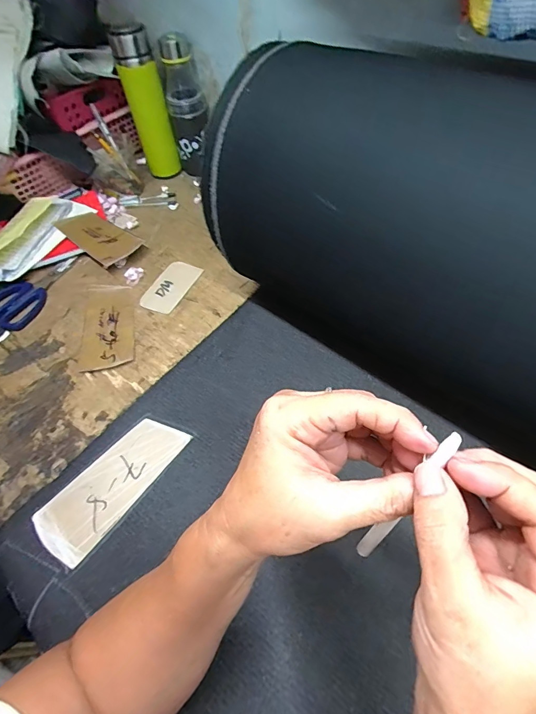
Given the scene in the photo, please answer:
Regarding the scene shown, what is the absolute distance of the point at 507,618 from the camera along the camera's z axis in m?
0.14

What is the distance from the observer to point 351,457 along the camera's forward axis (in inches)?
8.45

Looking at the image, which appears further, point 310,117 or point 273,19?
point 273,19

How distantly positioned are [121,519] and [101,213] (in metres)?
0.53

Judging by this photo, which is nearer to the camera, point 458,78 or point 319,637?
point 319,637

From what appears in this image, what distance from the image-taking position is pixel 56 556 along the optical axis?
0.37m

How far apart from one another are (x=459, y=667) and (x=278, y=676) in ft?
0.69

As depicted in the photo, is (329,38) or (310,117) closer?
(310,117)

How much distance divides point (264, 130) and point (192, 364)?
0.28 meters

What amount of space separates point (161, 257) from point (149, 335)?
0.16m

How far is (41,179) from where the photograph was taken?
689mm

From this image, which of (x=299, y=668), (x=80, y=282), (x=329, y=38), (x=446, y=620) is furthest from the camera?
(x=80, y=282)

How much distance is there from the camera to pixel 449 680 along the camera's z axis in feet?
0.47

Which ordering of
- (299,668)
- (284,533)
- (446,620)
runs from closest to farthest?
1. (446,620)
2. (284,533)
3. (299,668)

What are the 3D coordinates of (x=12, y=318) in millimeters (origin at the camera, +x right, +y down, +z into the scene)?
(-374, -56, 562)

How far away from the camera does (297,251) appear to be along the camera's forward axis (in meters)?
0.47

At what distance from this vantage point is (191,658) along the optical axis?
0.789 feet

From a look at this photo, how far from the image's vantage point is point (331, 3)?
1.509ft

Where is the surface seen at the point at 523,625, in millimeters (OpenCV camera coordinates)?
(91, 96, 137)

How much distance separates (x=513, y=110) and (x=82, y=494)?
2.009 ft

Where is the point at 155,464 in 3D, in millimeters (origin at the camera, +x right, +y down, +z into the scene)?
(-122, 117, 417)

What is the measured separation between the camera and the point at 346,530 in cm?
17.0

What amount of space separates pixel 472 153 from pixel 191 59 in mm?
476
